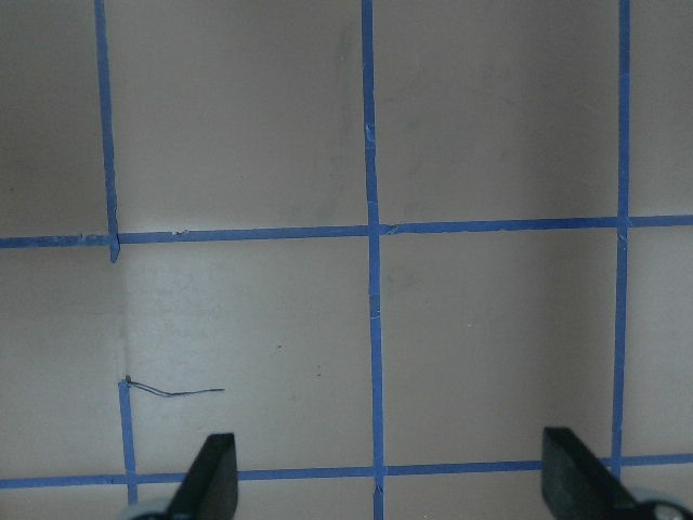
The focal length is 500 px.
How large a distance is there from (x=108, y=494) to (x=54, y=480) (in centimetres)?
5.6

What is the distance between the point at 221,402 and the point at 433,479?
22.6cm

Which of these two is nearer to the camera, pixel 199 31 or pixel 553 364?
pixel 199 31

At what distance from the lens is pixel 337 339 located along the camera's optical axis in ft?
1.609

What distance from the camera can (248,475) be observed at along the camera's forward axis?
0.504 metres

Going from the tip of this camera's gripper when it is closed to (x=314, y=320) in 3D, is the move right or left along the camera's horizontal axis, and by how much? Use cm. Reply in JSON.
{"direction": "left", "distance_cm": 4.5}

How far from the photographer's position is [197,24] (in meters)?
0.458

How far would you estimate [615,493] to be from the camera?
110mm

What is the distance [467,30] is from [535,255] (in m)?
0.218

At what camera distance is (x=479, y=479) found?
50.7cm

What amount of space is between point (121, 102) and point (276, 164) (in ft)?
0.501

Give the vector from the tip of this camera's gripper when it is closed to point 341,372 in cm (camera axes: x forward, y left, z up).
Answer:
(33.4, 1.9, -5.2)

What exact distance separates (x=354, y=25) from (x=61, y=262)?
1.162 feet

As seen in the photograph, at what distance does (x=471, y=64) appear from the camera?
18.27 inches

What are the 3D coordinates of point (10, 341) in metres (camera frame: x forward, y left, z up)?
(0.487, 0.329, -0.079)

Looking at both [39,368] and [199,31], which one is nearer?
[199,31]

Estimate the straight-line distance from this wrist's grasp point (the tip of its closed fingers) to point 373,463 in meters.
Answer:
0.374

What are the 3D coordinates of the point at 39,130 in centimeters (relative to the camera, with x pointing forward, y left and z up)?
(46.6, 28.7, 12.0)

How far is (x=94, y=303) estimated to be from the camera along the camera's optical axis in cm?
48.4

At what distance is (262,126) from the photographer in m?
0.468

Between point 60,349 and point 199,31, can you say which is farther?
point 60,349

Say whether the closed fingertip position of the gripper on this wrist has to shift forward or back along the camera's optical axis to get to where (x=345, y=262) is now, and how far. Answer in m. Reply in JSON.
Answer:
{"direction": "forward", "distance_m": 0.322}

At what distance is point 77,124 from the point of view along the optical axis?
466 mm

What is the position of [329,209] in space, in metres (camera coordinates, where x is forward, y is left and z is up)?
(0.477, 0.018, 0.048)

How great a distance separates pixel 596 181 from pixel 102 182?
0.465 meters
